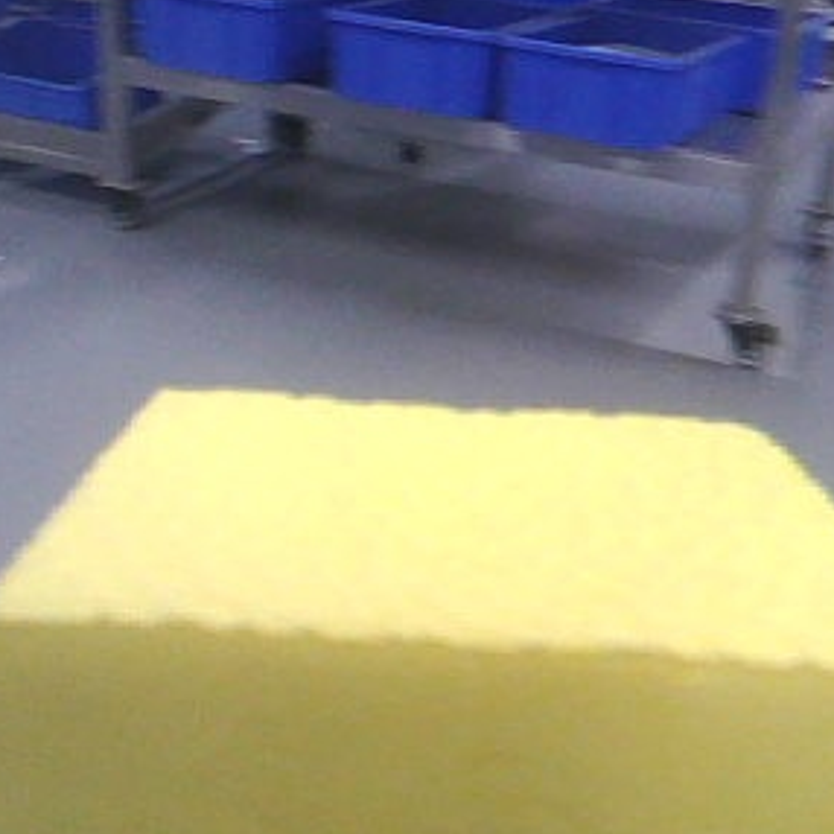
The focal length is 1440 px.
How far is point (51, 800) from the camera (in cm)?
7.7
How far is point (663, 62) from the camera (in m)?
2.496
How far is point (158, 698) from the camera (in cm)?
7.6
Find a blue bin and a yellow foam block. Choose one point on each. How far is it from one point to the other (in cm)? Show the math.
Blue bin: pixel (608, 77), depth ≈ 253.6 cm
Yellow foam block: pixel (433, 753), depth ≈ 7.6 cm
Difference in the image plane ≈ 57.3 cm
Depth difference = 253.6 - 7.6 = 246.0 cm
Straight-line distance = √(difference in the image plane² + depth difference²) = √(57.3² + 246.0²) = 252.6 cm
